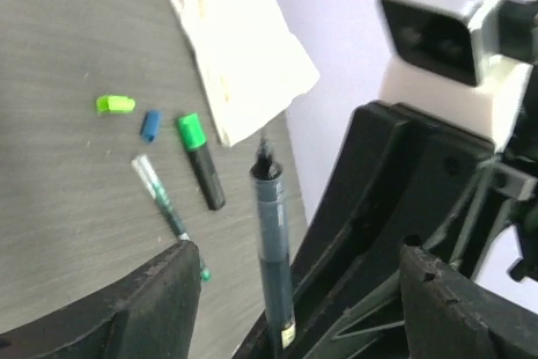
### are the fingers sitting to the right of the bright green cap at pixel (189,124)? Reply YES or NO.
YES.

### If I jog the gripper right, will it be heading toward the green pen at pixel (141,162)? Reply YES or NO.
NO.

